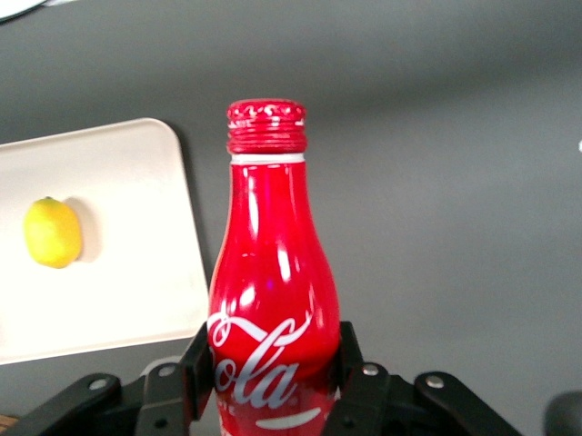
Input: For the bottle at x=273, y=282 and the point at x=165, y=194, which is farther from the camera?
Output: the point at x=165, y=194
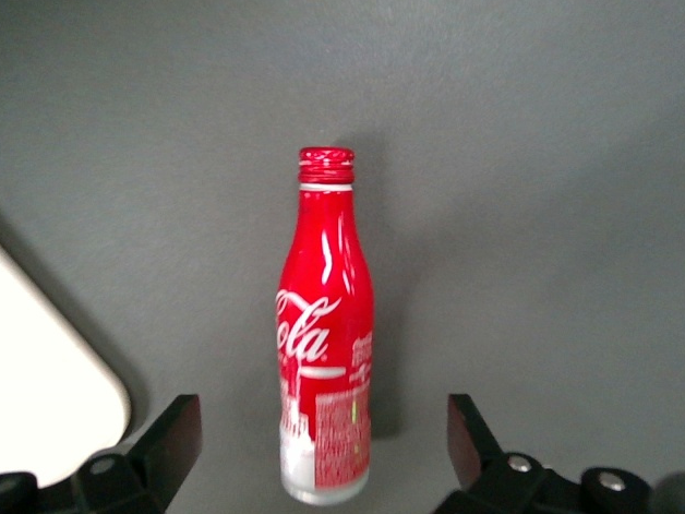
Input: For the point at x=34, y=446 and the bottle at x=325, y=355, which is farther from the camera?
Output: the point at x=34, y=446
